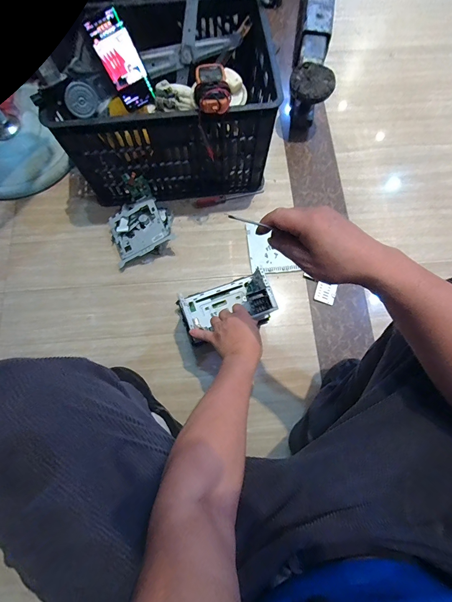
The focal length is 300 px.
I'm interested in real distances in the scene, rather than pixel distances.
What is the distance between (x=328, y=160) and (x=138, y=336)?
76.7 centimetres

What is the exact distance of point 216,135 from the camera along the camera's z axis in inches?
26.66

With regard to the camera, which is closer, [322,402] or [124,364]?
[322,402]

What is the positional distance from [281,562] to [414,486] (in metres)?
0.166

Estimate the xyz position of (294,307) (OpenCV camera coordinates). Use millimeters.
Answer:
(180, 16, 778)

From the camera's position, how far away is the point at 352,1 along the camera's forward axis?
3.588 ft

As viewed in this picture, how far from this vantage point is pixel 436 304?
0.286 m

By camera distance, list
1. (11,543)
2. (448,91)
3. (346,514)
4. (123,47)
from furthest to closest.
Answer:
(448,91) → (123,47) → (346,514) → (11,543)

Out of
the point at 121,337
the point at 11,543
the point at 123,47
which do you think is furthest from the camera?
the point at 121,337

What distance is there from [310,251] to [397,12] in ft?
4.581

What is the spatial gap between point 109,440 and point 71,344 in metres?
0.551

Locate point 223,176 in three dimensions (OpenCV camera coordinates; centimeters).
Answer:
(-0.6, -34.4, 81.8)

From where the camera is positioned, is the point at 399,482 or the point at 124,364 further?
the point at 124,364

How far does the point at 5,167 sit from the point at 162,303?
635 mm

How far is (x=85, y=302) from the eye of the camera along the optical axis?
800 millimetres

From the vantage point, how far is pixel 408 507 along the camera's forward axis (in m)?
0.320

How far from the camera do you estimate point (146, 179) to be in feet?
2.582

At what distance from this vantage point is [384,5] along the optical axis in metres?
1.102

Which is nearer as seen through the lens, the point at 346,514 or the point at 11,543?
the point at 11,543

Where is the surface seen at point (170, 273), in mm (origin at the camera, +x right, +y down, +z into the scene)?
(-152, -75, 813)

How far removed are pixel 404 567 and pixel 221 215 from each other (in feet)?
2.580

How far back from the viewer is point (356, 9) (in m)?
1.091

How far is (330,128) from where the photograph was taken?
0.942 meters
